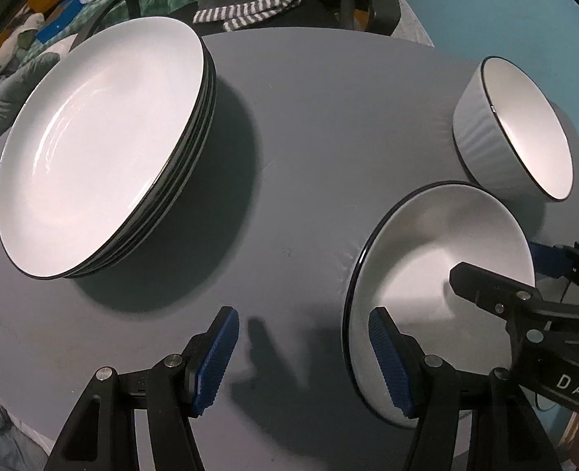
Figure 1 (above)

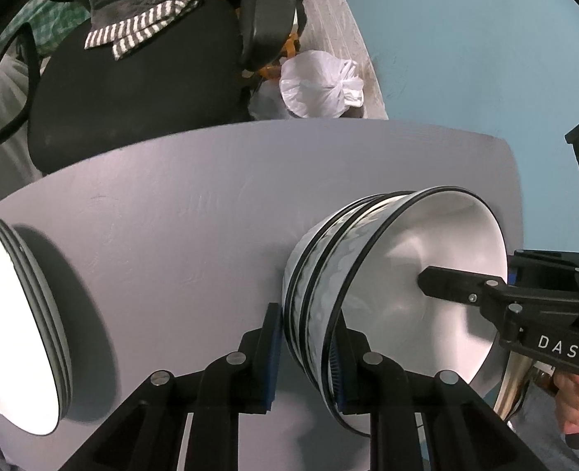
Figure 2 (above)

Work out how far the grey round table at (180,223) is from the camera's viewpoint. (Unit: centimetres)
15 centimetres
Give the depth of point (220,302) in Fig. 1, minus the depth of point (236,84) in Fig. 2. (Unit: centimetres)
-24 centimetres
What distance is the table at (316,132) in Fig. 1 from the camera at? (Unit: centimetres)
13 centimetres
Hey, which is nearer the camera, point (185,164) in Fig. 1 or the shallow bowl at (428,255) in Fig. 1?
Point (185,164) in Fig. 1
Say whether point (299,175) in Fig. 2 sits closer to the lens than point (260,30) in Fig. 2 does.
Yes
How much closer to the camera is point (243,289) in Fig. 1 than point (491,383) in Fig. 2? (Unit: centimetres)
13 centimetres
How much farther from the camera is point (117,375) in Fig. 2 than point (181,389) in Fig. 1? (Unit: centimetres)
7 centimetres
